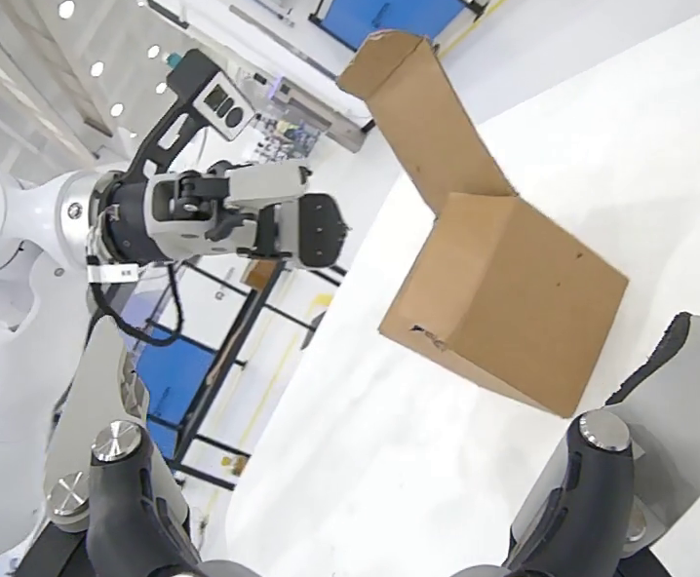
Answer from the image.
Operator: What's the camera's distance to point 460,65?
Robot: 126.4 in.
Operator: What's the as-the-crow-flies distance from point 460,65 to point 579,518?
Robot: 140.9 in.
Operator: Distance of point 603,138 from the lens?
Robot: 12.2 in.
